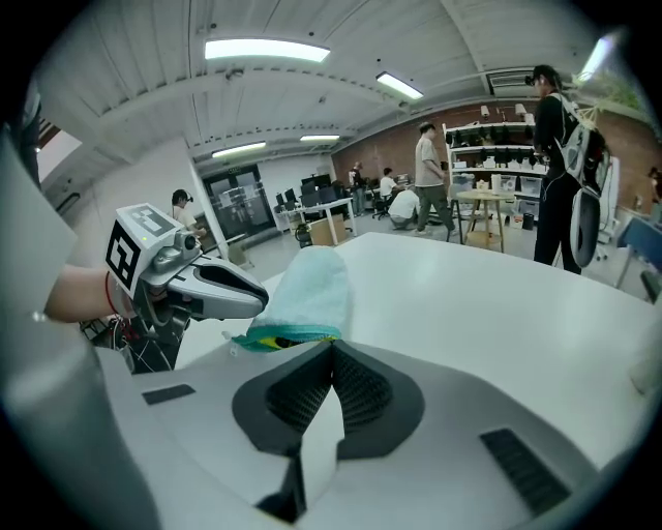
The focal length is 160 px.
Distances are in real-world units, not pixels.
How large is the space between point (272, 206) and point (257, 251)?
1.909 m

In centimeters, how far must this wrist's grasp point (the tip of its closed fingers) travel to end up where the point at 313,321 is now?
9.4

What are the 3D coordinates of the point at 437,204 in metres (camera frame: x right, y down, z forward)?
(1.495, -0.863, 1.905)

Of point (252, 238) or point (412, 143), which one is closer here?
point (412, 143)

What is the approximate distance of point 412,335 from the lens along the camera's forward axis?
16.4 cm

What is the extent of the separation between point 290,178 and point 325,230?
3657 millimetres

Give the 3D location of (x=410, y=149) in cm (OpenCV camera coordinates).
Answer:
(211.9, -312.6, 341.8)

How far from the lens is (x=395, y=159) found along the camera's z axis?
3.871 metres

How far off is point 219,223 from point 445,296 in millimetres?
5925

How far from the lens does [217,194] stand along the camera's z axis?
4200 mm

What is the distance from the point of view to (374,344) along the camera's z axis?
170mm

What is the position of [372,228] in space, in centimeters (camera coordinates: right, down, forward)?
(92.6, -83.1, 341.8)

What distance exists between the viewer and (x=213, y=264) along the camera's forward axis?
6.93 inches

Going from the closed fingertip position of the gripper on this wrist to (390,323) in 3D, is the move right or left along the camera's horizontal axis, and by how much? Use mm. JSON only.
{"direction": "right", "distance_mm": 84}

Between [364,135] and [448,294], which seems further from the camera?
[364,135]

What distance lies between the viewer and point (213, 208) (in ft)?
13.921

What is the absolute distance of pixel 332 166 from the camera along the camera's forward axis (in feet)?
18.694

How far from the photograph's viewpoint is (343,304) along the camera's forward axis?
22.8cm

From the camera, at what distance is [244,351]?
0.641 feet

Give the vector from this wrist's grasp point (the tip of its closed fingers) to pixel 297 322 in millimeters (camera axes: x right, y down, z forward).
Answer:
(-38, 22, 89)

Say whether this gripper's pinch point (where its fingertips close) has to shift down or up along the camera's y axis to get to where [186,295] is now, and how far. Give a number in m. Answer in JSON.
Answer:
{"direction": "up", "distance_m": 0.023}

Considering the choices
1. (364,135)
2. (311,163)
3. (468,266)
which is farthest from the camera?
(311,163)

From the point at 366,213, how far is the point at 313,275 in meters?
5.259

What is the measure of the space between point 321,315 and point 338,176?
6697mm

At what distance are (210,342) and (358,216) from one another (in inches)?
198.81

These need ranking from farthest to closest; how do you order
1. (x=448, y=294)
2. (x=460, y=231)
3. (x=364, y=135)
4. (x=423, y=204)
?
(x=364, y=135) → (x=423, y=204) → (x=460, y=231) → (x=448, y=294)
